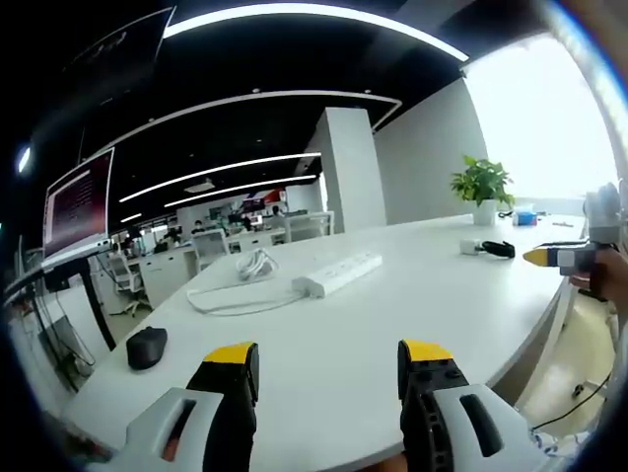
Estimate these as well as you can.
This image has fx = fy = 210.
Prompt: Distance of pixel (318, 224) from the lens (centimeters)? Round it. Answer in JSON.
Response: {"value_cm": 187}

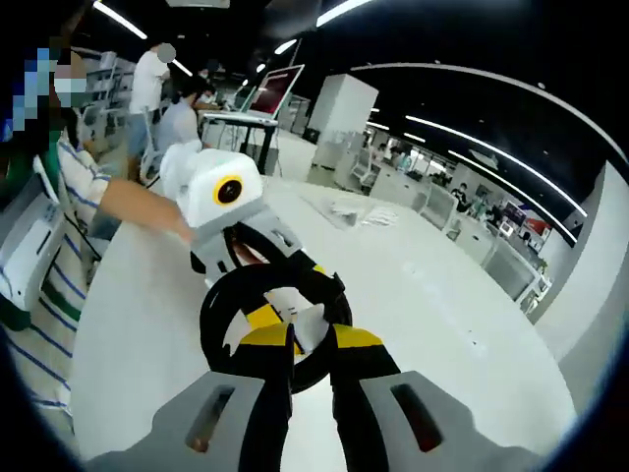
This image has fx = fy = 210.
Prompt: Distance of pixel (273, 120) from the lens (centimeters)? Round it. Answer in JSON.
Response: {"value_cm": 64}

